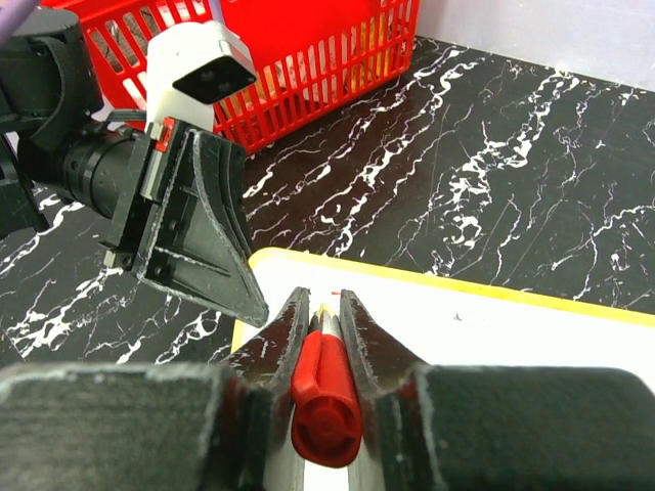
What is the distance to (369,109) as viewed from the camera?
0.557 meters

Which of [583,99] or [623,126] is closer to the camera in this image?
[623,126]

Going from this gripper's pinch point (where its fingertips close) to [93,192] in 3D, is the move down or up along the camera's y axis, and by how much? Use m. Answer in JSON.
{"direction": "up", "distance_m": 0.056}

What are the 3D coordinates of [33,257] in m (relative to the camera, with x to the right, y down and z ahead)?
(-0.356, 0.009, 0.473)

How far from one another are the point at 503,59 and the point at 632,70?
0.536ft

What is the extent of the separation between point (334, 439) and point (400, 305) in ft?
0.510

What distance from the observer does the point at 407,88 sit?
0.576 meters

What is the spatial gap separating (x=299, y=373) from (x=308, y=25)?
1.484 feet

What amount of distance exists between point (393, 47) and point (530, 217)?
299mm

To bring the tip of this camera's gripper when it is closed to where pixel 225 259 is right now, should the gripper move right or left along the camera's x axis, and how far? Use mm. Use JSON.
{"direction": "left", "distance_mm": 62}

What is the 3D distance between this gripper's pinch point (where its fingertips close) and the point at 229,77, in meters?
0.169

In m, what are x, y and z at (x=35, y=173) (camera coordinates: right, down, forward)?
(-0.202, -0.052, 0.270)

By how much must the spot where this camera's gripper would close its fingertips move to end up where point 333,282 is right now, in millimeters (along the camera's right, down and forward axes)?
(3, 0, 84)

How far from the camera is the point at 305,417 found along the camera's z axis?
7.1 centimetres

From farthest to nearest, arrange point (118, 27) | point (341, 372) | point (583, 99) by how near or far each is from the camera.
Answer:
point (583, 99) → point (118, 27) → point (341, 372)

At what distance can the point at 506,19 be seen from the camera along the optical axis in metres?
0.561

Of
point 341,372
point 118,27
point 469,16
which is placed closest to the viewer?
point 341,372

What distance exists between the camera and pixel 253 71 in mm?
255

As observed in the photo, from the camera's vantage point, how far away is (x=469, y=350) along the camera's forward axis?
213mm

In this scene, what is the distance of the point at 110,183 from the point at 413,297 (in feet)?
0.650

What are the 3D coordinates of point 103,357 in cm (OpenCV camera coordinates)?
(-21.9, 10.3, 38.2)

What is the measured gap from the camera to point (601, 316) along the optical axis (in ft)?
0.618

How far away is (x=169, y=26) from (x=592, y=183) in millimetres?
453

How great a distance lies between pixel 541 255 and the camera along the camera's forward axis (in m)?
0.385

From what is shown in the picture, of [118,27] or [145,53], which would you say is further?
[145,53]

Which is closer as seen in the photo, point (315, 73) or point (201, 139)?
point (201, 139)

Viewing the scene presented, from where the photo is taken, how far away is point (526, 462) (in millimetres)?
30
